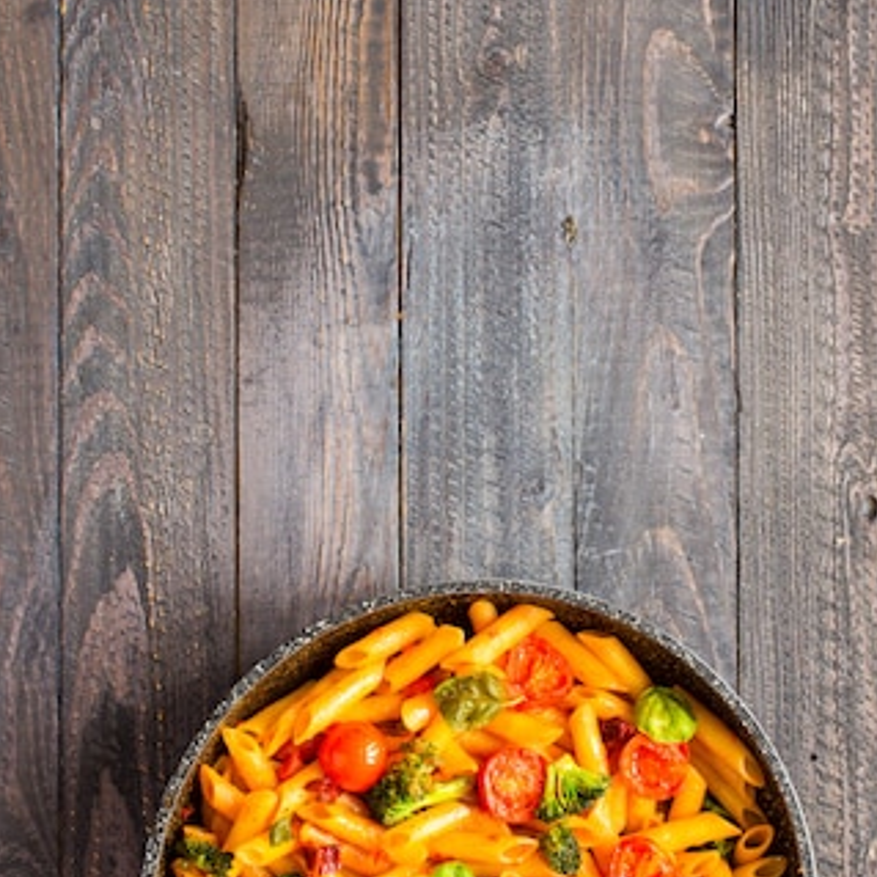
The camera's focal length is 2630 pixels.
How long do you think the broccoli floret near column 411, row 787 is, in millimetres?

about 42 mm

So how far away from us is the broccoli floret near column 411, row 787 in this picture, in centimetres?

about 112.2 cm

